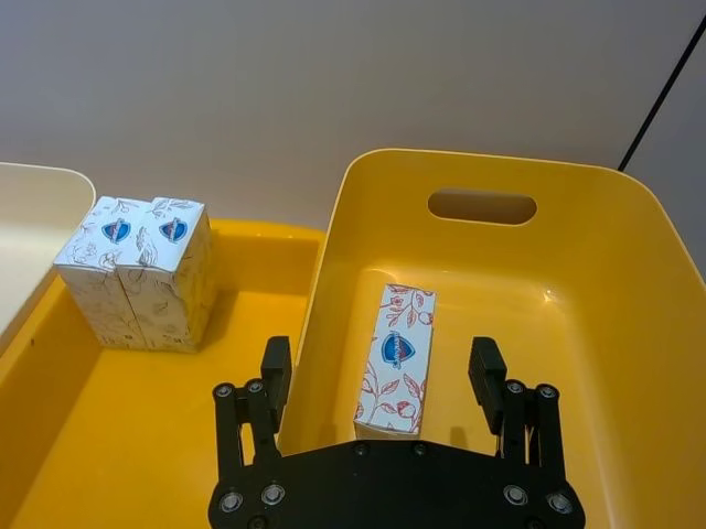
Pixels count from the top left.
Q: is pixel (29,316) further away than 10 cm from cam
A: Yes.
Q: What's the distance between pixel (522,278) and pixel (29,316) (cm)?
A: About 35.7 cm.
Q: depth check: pixel (620,487) beyond pixel (439,332)?
A: No.
